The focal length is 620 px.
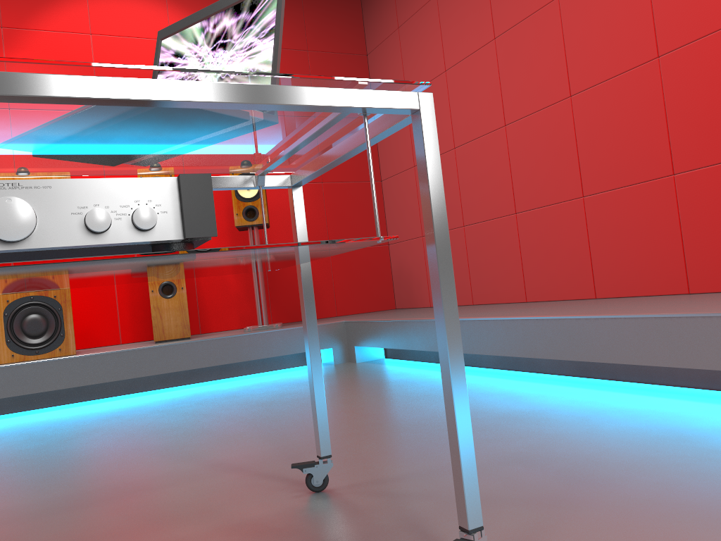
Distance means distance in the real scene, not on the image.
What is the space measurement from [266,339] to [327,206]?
1432 millimetres

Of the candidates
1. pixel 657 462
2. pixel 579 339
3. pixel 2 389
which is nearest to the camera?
pixel 657 462

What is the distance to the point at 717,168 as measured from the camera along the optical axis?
95.7 inches

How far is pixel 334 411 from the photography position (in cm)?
223

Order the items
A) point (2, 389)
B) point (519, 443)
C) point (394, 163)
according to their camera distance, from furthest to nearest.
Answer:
1. point (394, 163)
2. point (2, 389)
3. point (519, 443)

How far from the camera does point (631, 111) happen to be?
276cm

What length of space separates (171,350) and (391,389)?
1.36 m

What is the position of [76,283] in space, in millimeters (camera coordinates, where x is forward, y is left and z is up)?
(1013, 461, -21)

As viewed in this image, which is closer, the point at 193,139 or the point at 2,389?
the point at 193,139

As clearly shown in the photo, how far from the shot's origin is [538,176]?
3311 mm

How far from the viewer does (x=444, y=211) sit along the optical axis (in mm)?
862

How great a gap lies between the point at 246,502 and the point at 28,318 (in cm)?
240

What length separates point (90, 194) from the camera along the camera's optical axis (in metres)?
0.71

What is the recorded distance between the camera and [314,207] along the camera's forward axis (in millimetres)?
4597

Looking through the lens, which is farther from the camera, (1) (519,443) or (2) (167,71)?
(1) (519,443)

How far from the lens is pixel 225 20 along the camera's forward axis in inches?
44.6

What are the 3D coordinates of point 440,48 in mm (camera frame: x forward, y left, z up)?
(4012, -513, 1427)

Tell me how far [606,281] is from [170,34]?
2383 mm

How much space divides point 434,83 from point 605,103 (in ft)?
4.78

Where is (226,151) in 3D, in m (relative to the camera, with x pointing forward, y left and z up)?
(1.11, 0.24, 0.21)

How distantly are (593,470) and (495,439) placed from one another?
352mm

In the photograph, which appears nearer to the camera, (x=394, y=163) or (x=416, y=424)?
(x=416, y=424)

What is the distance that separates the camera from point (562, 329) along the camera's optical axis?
215 centimetres
